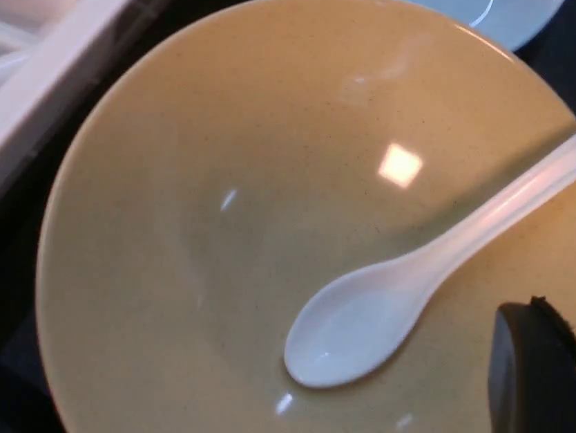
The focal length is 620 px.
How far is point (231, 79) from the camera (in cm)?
27.3
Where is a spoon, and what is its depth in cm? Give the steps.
Location: (356, 317)
Edges: (292, 377), (558, 147)
Size in the image = sqrt((558 - 292)**2 + (377 - 147)**2) = 352 px
Actual size ~ 15.4 cm
Depth = focal length * actual size / size in the image = 620 * 15.4 / 352 = 27.1 cm
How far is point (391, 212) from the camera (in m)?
0.31
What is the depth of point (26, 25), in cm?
32.1
